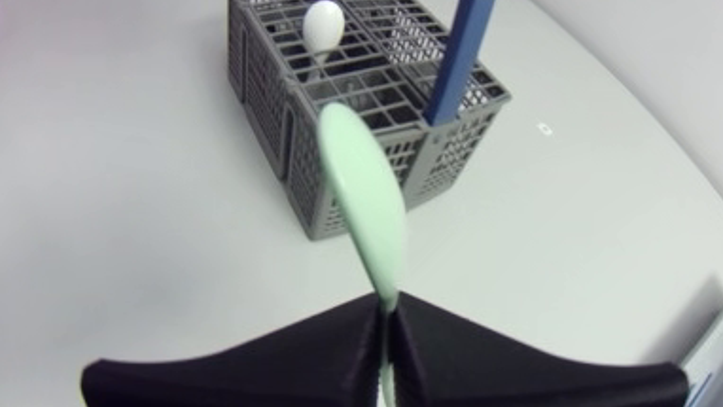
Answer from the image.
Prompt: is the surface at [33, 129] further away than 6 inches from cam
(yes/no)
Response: Yes.

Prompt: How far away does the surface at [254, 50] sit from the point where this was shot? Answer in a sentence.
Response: The surface at [254, 50] sits about 12.3 inches away.

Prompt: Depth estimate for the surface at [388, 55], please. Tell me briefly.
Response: Somewhere near 11.2 inches.

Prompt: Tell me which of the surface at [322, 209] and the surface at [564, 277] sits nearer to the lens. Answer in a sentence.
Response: It looks like the surface at [322, 209] is nearer.

